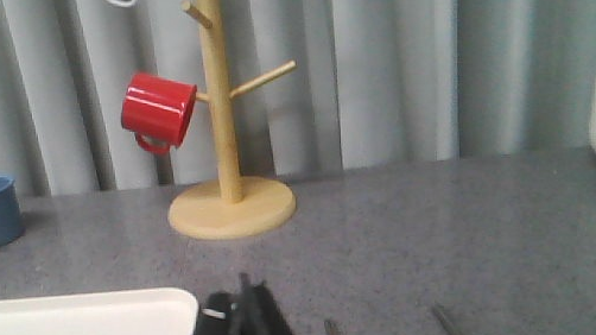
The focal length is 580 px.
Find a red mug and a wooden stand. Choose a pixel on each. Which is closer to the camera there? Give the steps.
Red mug: at (157, 108), depth ≈ 60.8 cm
Wooden stand: at (233, 206), depth ≈ 67.0 cm
Comparison: 60.8 < 67.0
Closer to the camera: red mug
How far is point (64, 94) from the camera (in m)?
0.755
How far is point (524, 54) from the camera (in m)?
0.700
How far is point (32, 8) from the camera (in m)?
0.710
